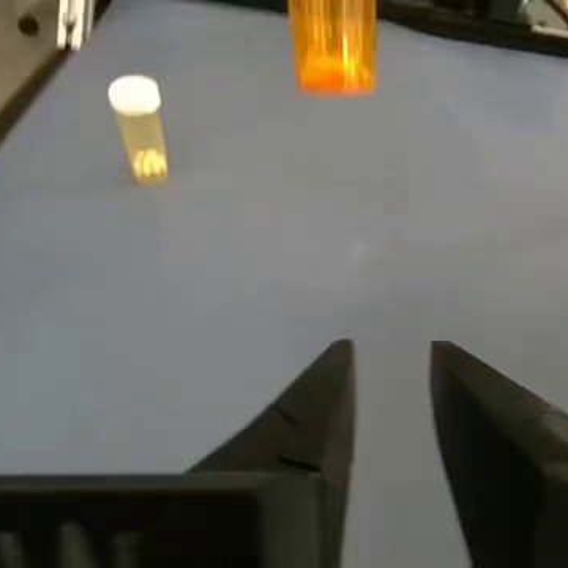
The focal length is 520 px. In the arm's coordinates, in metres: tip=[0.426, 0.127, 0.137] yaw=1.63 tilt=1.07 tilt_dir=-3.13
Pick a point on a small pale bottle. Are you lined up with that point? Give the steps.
Small pale bottle: at (139, 127)
Spot straight below the gripper: (348, 546)
Offset right in the picture ≈ -0.132 m
Offset up in the picture ≈ 0.210 m
Picture right, in the arm's axes = (cos(yaw), sin(yaw)) = (cos(1.63), sin(1.63)) = (-0.059, 0.998)
Picture up, in the arm's axes = (-sin(yaw), cos(yaw)) = (-0.998, -0.059)
Move = offset right × picture right + offset up × picture up = -0.132 × (-0.059, 0.998) + 0.210 × (-0.998, -0.059) = (-0.202, -0.144) m
Target = tip + move = (0.426, 0.127) + (-0.202, -0.144) = (0.224, -0.017) m
Distance to move = √((-0.202)² + (-0.144)²) = 0.248 m
Lined up (within 0.02 m)? 0.248 ≥ 0.02, so no
